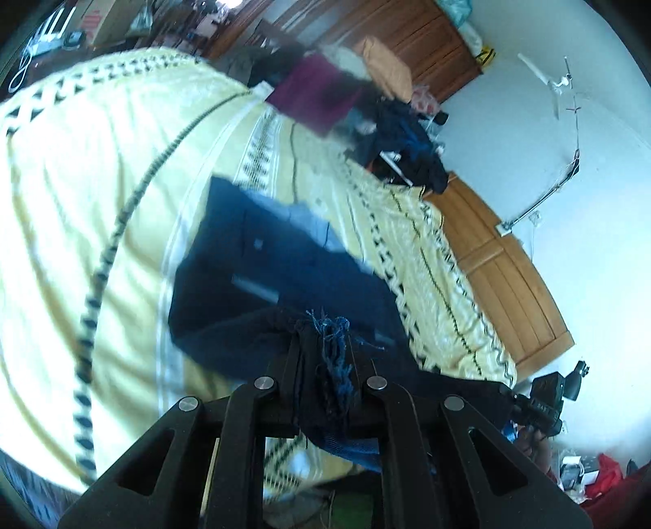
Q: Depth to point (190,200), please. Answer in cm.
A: 34.9
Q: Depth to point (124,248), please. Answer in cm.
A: 22.7
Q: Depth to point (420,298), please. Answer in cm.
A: 92.2
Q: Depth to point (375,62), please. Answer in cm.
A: 135.2
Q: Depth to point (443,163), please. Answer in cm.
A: 191.1
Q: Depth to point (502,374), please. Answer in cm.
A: 83.0
